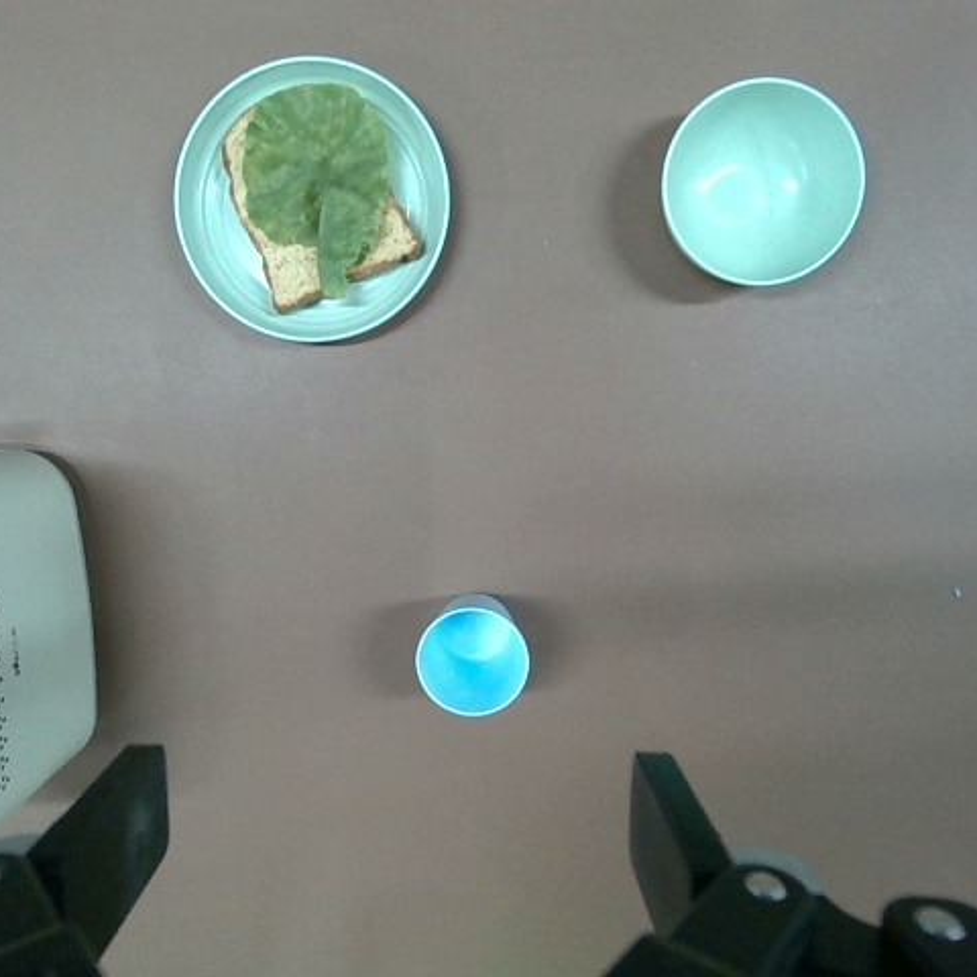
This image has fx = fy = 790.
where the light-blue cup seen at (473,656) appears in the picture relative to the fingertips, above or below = above
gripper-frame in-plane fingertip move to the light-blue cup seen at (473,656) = right by 27 mm, down by 97 mm
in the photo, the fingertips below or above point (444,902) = above
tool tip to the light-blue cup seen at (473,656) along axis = 431 mm
